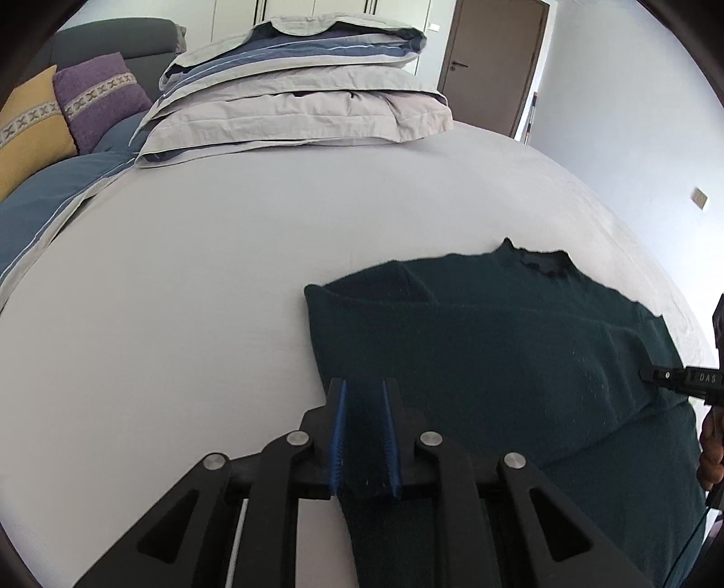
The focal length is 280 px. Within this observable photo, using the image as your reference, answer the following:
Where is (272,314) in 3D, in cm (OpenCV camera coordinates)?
(-6.7, 0.1, 20.0)

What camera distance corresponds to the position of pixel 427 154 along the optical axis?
518 mm

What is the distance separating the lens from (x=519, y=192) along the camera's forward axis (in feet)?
1.507

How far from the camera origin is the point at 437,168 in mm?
457

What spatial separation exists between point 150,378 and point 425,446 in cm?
18.5

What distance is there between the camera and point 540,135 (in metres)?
1.812

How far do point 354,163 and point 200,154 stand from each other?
12.58 inches

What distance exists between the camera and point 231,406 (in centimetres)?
15.0

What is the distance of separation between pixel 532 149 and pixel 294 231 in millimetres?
1332

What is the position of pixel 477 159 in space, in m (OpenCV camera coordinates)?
(0.284, -0.377, 0.564)

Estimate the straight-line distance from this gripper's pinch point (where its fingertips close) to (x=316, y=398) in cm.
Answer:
4.5

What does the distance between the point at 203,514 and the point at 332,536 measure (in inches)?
3.83

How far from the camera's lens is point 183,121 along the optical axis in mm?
379

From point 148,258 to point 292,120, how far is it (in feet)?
1.275

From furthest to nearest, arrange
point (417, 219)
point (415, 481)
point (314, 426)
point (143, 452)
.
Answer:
1. point (417, 219)
2. point (143, 452)
3. point (314, 426)
4. point (415, 481)

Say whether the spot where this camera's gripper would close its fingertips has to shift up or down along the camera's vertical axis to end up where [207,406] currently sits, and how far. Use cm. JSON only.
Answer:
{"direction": "down", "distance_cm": 2.4}

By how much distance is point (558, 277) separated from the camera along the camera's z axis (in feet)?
0.892

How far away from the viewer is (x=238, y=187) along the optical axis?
33.5 centimetres

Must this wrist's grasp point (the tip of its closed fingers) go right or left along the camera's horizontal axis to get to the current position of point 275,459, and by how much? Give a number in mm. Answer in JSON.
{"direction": "left", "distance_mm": 23}

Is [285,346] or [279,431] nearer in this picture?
[279,431]

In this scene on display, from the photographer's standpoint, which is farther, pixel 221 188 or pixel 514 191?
pixel 514 191

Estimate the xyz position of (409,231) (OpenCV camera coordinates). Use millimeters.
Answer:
(53, -89, 293)

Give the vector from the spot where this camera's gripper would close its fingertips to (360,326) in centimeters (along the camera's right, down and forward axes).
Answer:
(0.0, -2.6, 5.8)

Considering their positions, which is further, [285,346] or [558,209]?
[558,209]

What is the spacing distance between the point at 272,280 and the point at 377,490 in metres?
0.176

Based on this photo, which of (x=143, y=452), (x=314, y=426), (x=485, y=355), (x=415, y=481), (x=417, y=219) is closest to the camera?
(x=415, y=481)

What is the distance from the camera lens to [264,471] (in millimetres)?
61
